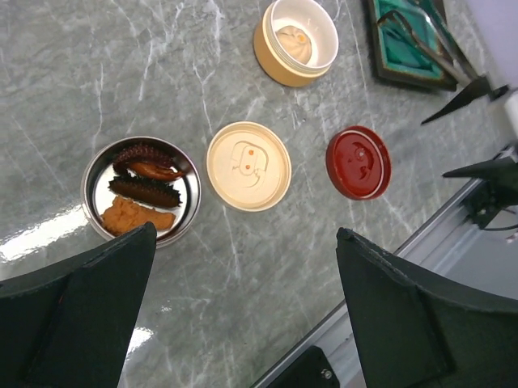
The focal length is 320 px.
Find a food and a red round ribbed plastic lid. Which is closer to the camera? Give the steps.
Food: pixel (294, 40), depth ≈ 42.7 cm
Red round ribbed plastic lid: pixel (357, 159), depth ≈ 49.8 cm
Compare the depths: 42.7 < 49.8
Closer to the camera: food
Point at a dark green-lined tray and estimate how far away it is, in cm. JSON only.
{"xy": [400, 62], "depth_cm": 57.2}
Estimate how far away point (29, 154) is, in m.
0.320
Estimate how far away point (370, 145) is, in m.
0.508
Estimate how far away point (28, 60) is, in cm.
33.2
